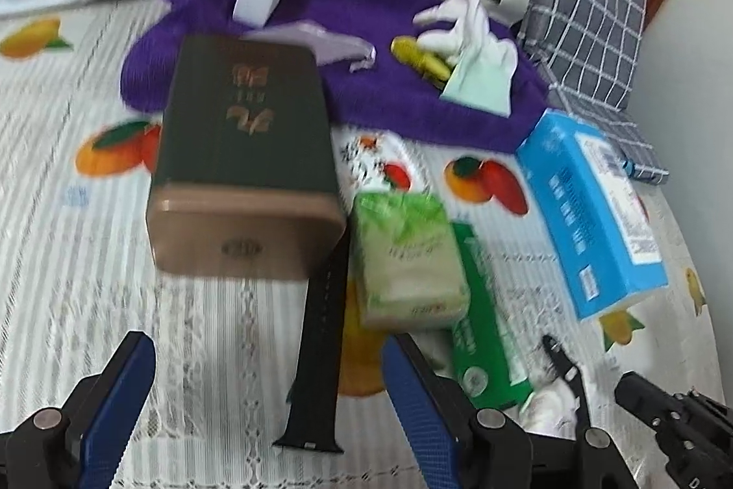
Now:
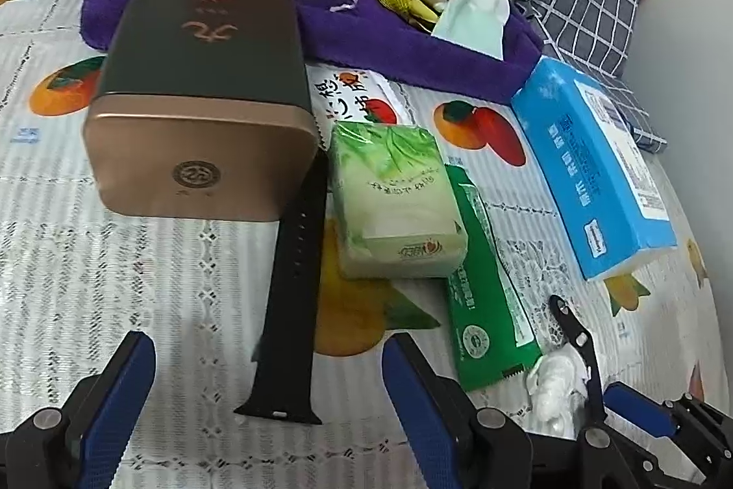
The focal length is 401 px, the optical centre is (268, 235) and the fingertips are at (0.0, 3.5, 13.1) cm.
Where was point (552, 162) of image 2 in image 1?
[552, 210]
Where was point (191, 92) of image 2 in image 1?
[236, 181]
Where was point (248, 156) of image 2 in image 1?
[285, 233]
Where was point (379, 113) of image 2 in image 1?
[395, 177]
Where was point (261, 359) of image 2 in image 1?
[294, 400]
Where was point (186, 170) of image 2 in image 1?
[234, 245]
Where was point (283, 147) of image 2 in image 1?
[315, 229]
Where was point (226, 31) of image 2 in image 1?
[265, 120]
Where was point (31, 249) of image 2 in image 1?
[90, 304]
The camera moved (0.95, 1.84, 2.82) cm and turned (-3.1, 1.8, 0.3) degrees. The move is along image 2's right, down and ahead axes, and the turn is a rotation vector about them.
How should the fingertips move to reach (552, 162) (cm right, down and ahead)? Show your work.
Same point in image 1: (552, 210)
Lens distortion: too large to triangulate
Estimated depth ≈ 23.0 cm
Right of the camera ≈ 20.2 cm
Down from the camera ≈ -5.2 cm
Offset = (right, down, depth) - fingertips = (20.2, -5.2, 23.0) - (0.0, 3.5, 13.1) = (20.2, -8.7, 9.9) cm
Between the fingers? no
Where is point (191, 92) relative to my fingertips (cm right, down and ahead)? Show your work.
Same point in image 1: (236, 181)
Lens distortion: too large to triangulate
Estimated depth ≈ 12.2 cm
Right of the camera ≈ -2.5 cm
Down from the camera ≈ -4.6 cm
Offset = (right, down, depth) - fingertips = (-2.5, -4.6, 12.2) - (0.0, 3.5, 13.1) = (-2.5, -8.1, -0.9) cm
Between the fingers? no
